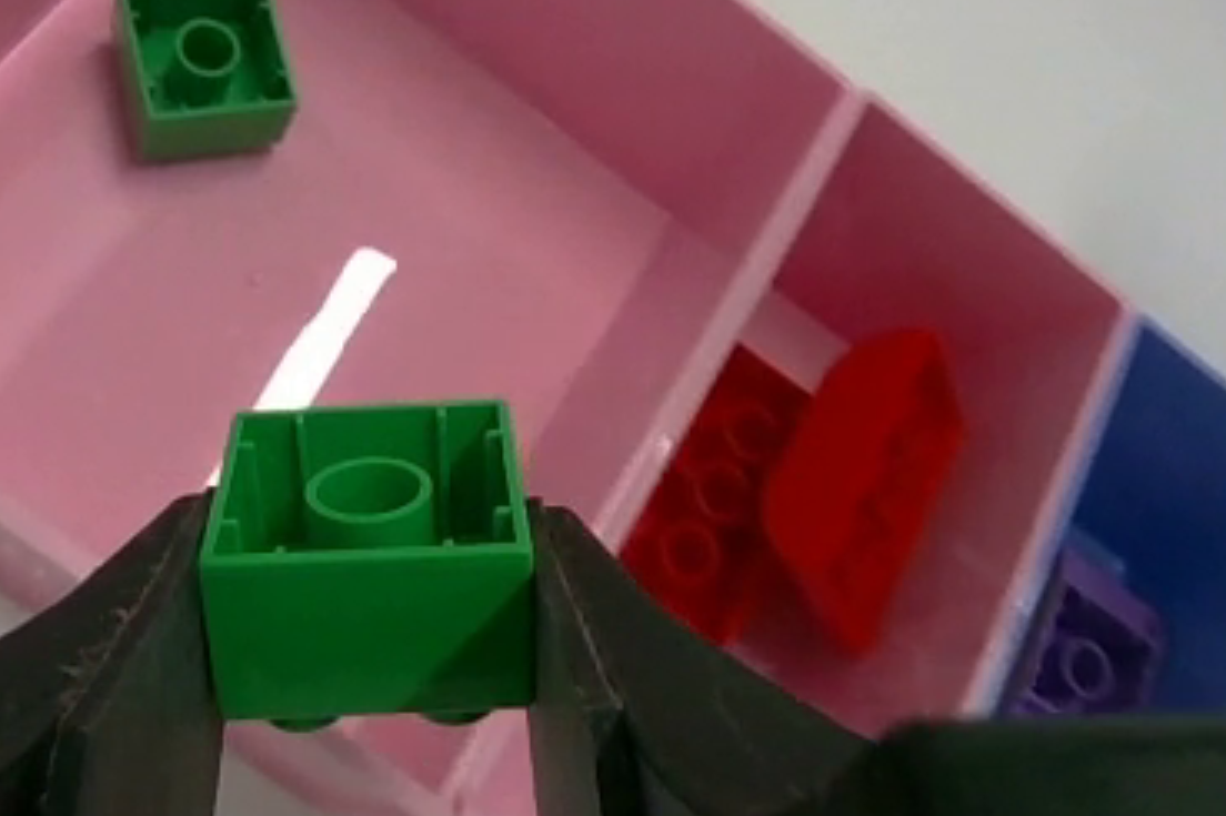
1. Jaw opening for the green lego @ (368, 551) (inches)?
My estimate is 1.2 inches.
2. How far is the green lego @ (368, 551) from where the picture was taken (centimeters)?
Somewhere near 12.4 centimeters.
